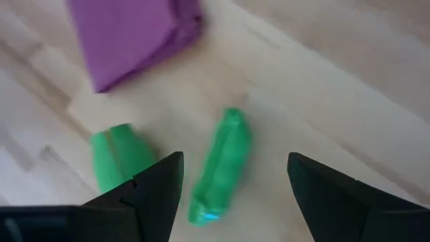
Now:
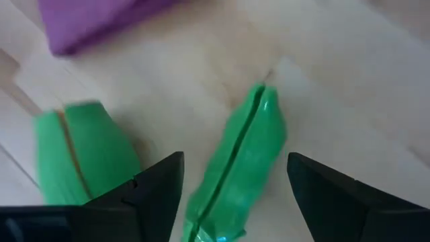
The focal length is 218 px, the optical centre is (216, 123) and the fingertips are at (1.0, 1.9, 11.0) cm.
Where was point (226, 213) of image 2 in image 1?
[217, 193]
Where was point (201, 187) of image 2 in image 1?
[203, 175]
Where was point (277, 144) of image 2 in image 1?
[248, 146]
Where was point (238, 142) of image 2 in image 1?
[221, 146]
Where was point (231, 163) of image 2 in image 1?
[218, 160]
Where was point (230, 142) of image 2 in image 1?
[217, 146]
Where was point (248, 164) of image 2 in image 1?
[229, 160]
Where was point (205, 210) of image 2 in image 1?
[204, 192]
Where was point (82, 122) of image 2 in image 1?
[120, 137]
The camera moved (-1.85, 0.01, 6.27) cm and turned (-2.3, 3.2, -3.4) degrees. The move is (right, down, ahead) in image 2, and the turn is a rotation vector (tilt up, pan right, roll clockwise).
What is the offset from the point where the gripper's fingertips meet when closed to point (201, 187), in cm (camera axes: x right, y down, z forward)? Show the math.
In image 1: (203, 175)
Lens distortion: small
With the camera's turn undone = (203, 175) rotated by (2.3, -3.2, 3.4) degrees = (188, 165)
Shift in y = 165 - 187 = -22 px
Pixels from centre = 165 - 123 = 42 px
Depth = (focal length * move down - pixels from centre * move ahead) / shift = (218 * 0.01 - 42 * 6.27) / (-22) = (2.18 - 263.34) / (-22) = -261.16 / (-22) = 11.9 cm
Right of the camera = (x - centre x) * depth / focal length = (201 - 216) * 11.9 / 218 = -0.8 cm
Down from the camera = (y - centre y) * depth / focal length = (187 - 123) * 11.9 / 218 = 3.5 cm
Offset = (right, down, depth) - fingertips = (-0.8, 3.5, 11.9) - (1.0, 1.9, 11.0) = (-1.8, 1.6, 0.9) cm
Between the fingers? no
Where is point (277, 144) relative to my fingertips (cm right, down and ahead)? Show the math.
In image 1: (248, 146)
Lens distortion: small
With the camera's turn undone = (248, 146) rotated by (2.3, -3.2, 3.4) degrees = (234, 139)
Shift in x = 234 - 277 = -43 px
Pixels from centre = 234 - 216 = 18 px
Depth = (focal length * move right - pixels from centre * move ahead) / shift = (218 * (-1.85) - 18 * 6.27) / (-43) = (-403.3 - 112.86) / (-43) = -516.16 / (-43) = 12.0 cm
Right of the camera = (x - centre x) * depth / focal length = (277 - 216) * 12.0 / 218 = 3.4 cm
Down from the camera = (y - centre y) * depth / focal length = (144 - 123) * 12.0 / 218 = 1.2 cm
Offset = (right, down, depth) - fingertips = (3.4, 1.2, 12.0) - (1.0, 1.9, 11.0) = (2.4, -0.7, 1.0) cm
Between the fingers? maybe
